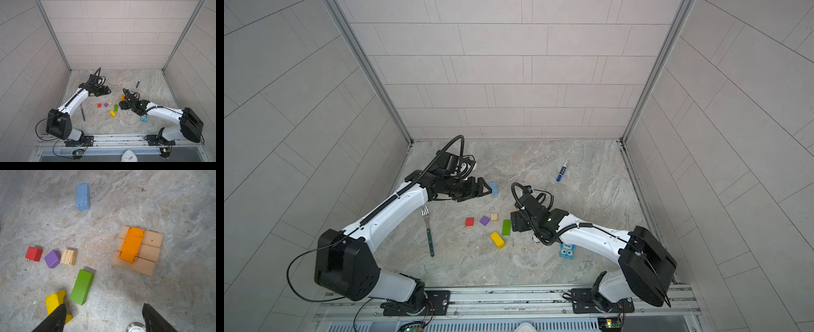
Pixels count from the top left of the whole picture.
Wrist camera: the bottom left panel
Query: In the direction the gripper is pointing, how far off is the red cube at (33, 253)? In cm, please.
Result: about 14.4 centimetres
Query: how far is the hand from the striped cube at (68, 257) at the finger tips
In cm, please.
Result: about 14.0 centimetres
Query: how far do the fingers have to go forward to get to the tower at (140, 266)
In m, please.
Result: about 0.077 metres
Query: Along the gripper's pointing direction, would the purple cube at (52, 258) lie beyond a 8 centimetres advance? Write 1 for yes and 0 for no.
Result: 1
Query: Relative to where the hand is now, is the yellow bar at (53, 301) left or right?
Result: left
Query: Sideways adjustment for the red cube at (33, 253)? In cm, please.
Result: left by 16.9 centimetres
